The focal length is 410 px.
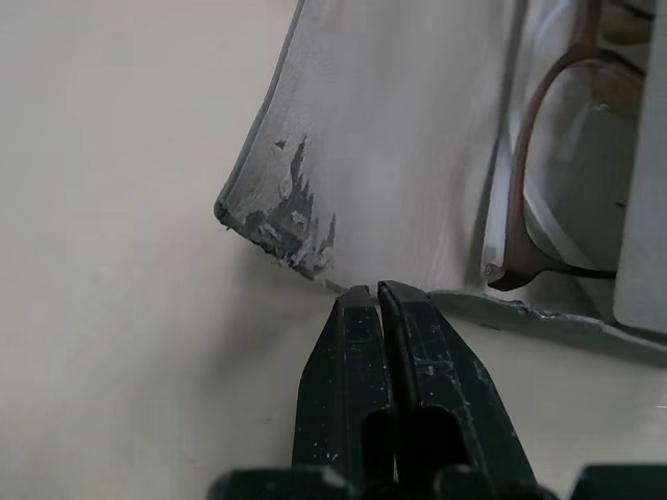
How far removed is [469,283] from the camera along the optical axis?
0.111m

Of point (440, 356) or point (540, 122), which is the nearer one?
point (440, 356)

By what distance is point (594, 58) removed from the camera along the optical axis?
0.402ft

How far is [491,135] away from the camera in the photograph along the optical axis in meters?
0.127

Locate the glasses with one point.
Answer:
[551, 177]

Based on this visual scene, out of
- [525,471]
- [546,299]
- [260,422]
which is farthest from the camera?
[260,422]

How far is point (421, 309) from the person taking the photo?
3.15 inches

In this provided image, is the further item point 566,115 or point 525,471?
point 566,115

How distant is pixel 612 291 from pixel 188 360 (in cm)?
12.8

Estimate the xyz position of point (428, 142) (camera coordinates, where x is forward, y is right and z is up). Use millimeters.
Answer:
(131, 30, 35)

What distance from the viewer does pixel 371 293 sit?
11.2 cm

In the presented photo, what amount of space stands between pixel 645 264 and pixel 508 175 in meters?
0.046

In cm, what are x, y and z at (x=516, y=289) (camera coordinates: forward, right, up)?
(10.6, 4.7, -1.0)

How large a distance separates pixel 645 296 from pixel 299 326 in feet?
0.292

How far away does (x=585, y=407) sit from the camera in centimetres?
9.9

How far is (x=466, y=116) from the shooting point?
13.2 cm

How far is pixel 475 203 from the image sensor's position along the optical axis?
12.1 cm
